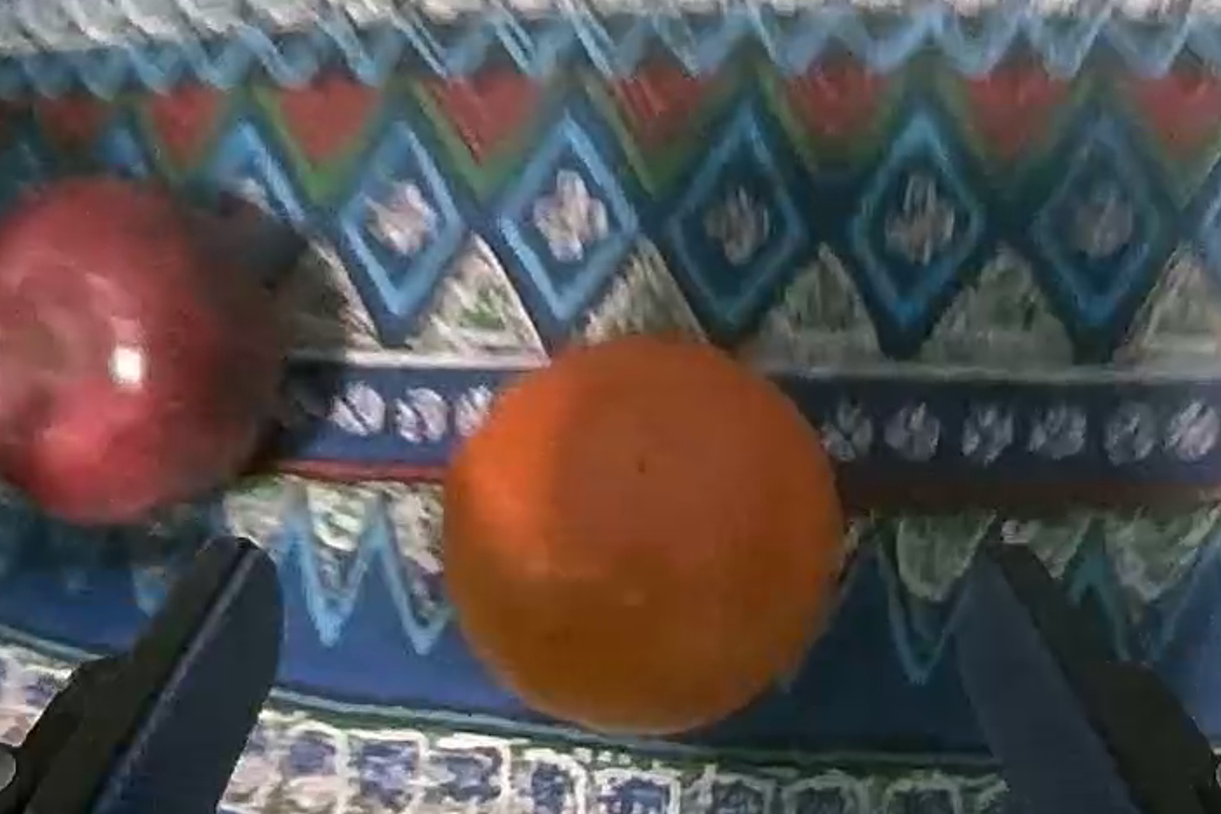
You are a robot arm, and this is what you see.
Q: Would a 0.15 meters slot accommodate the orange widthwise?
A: Yes.
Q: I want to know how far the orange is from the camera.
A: Approx. 0.155 meters.
